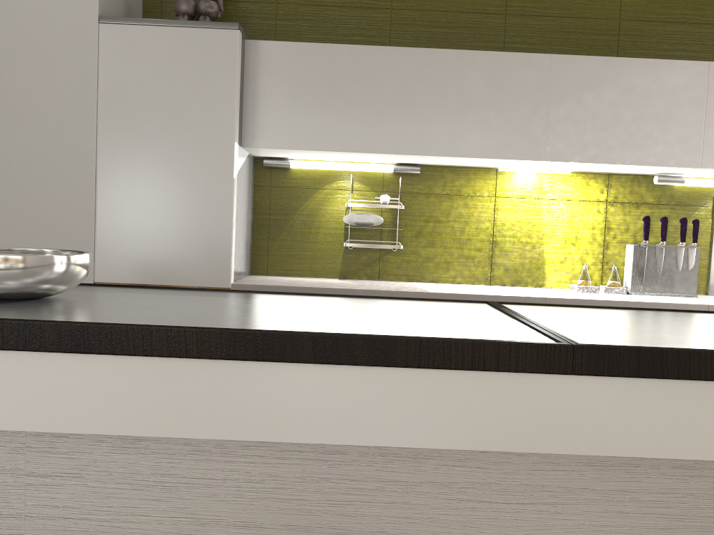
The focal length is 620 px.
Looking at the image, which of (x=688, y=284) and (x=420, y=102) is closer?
(x=420, y=102)

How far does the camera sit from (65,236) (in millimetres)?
2399

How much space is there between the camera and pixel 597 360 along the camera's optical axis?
42.1 inches

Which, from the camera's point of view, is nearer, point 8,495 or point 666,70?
point 8,495

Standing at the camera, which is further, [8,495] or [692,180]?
[692,180]

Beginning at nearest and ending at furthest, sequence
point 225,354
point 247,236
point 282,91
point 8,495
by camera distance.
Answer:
point 225,354 → point 8,495 → point 282,91 → point 247,236

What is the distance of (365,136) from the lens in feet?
8.25

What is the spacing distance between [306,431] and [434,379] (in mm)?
241

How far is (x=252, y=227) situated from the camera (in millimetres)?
2861

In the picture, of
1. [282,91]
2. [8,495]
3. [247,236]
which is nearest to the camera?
[8,495]

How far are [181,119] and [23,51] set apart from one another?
650mm

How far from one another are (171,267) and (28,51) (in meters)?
0.98

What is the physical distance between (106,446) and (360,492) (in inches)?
21.2

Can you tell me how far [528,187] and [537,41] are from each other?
0.66 m

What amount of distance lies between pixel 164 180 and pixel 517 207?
5.14 feet

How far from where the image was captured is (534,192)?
2864 mm

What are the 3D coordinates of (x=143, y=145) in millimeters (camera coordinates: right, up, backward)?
(-823, 469, -2382)

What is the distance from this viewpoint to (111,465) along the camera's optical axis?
4.23ft

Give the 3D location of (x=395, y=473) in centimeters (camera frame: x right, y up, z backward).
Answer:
(8, -43, -129)

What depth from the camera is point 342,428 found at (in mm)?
1080

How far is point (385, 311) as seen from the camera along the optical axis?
1442 mm

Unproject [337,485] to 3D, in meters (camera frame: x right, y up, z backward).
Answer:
(-0.04, -0.46, -1.30)

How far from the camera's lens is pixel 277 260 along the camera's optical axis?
2.88m
